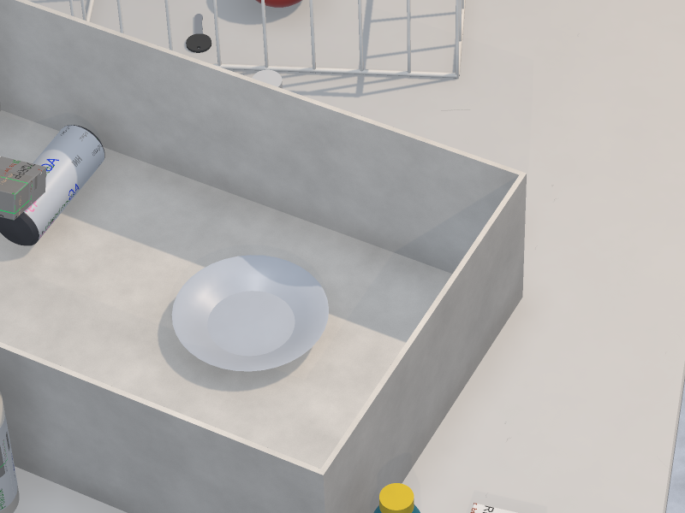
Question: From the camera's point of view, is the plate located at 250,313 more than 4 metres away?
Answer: nope

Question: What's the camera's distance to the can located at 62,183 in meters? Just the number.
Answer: 2.76

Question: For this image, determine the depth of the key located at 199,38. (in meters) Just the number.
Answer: 2.97

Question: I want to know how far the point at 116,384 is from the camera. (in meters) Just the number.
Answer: 2.64

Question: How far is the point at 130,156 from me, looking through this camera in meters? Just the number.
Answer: 2.85

